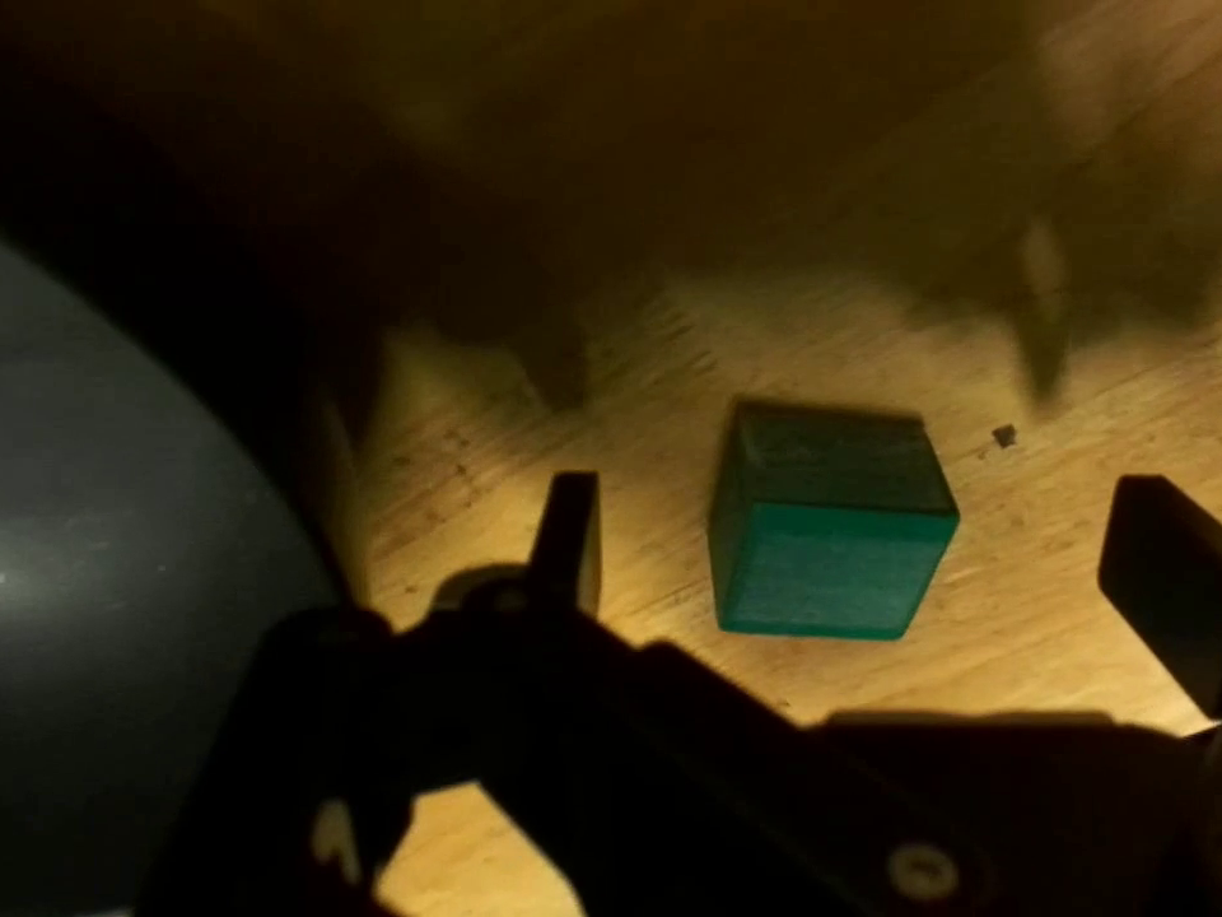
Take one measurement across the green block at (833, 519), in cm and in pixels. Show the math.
Actual size ≈ 4.3 cm
Edges: (823, 634), (843, 412)
Apparent size = √((843 − 823)² + (634 − 412)²) = 223 px
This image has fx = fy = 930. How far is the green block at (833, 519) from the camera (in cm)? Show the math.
Depth = focal length × actual size / apparent size = 930 × 4.3 / 223 = 17.9 cm
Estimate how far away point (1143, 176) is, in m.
0.15
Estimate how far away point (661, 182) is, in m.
0.15
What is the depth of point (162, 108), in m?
0.14
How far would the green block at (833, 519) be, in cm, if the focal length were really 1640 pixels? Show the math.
Depth = focal length × actual size / apparent size = 1640 × 4.3 / 223 = 31.6 cm
